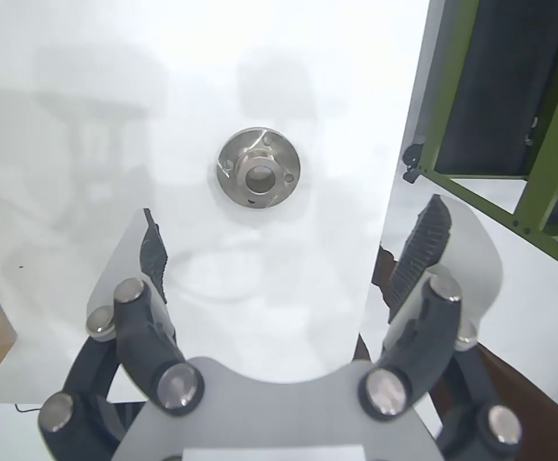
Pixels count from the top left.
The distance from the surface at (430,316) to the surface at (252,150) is 13cm.
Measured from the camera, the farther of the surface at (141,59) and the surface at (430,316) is the surface at (141,59).
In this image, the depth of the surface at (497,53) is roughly 59cm.
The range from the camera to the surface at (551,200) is 42cm.
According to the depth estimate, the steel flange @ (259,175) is 17cm from the camera.
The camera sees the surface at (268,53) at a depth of 15cm.
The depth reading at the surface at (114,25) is 13cm.
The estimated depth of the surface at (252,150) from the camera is 17cm.
